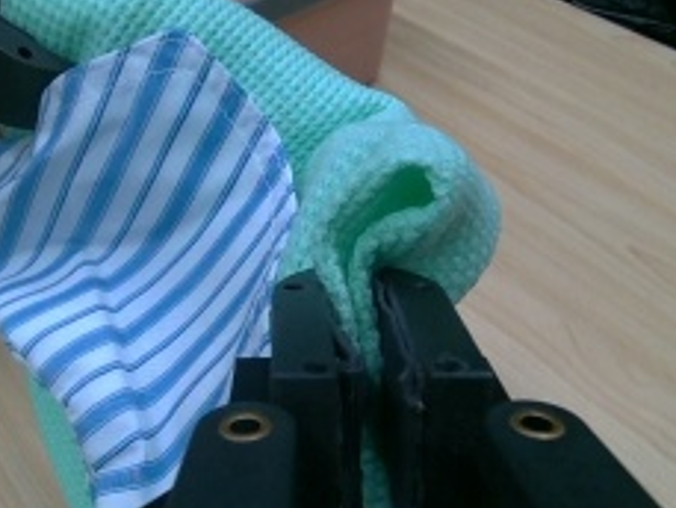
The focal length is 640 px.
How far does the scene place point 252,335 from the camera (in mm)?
117

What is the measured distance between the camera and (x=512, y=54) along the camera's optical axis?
42.7 centimetres

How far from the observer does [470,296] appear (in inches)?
11.41

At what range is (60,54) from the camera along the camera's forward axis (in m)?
0.14

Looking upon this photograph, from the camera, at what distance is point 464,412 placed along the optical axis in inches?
2.88

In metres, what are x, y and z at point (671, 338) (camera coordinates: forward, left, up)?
(0.281, -0.142, -0.036)

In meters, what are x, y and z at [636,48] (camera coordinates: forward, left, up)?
(0.440, -0.196, 0.135)

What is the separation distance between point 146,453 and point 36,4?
100mm

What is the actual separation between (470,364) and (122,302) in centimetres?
8.0

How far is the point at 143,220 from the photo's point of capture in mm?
135

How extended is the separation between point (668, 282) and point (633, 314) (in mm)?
29

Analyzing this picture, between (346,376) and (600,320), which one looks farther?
(600,320)

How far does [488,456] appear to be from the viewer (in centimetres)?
6.7

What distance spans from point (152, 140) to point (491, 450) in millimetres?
95

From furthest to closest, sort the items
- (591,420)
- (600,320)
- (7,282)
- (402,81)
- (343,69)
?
(402,81) > (343,69) > (600,320) > (591,420) > (7,282)

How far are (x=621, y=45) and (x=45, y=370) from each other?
0.44 metres

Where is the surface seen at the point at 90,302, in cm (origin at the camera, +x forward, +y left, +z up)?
(12.6, 5.0, -1.0)

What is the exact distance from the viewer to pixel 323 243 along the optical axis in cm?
10.1

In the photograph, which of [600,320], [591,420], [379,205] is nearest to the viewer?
[379,205]

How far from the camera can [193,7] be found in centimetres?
13.6

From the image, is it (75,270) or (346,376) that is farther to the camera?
(75,270)

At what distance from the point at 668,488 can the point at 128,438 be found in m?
0.21

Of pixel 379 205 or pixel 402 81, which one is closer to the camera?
pixel 379 205
